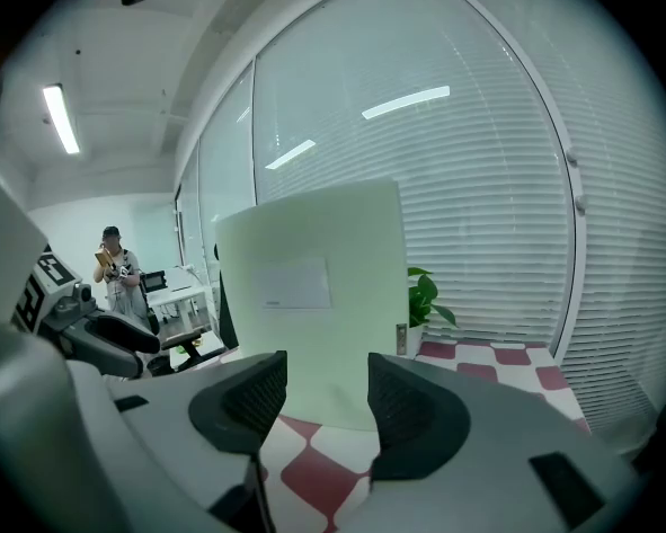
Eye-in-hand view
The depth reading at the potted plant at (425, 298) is 34.0cm.
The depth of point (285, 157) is 63.2cm.
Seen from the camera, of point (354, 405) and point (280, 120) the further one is point (280, 120).
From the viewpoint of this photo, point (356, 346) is 18.0cm away.
